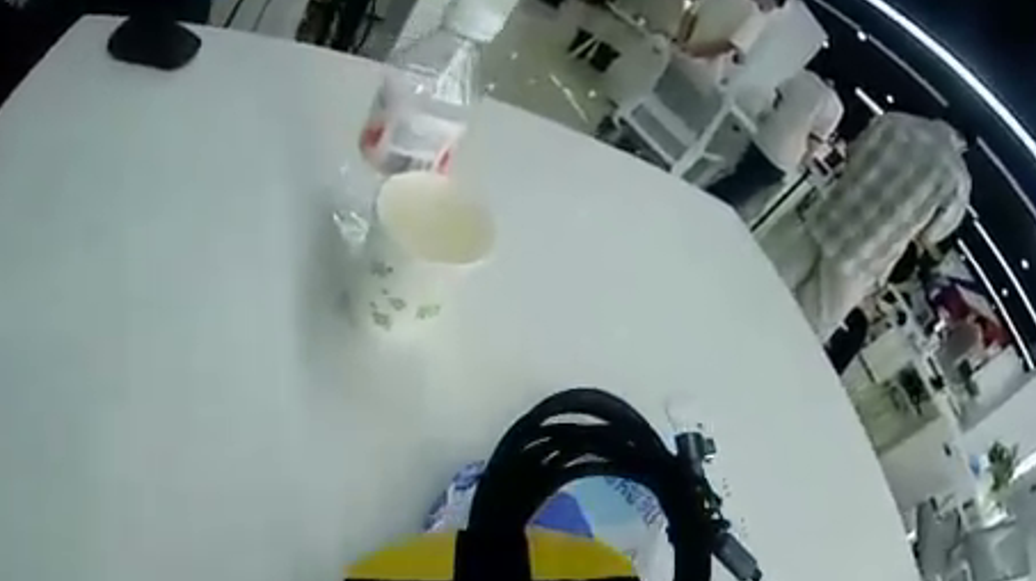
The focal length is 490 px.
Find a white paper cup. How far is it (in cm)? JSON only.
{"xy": [431, 234], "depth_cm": 23.8}
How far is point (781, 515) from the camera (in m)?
0.39
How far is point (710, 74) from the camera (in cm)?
214.2
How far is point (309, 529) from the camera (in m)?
0.20
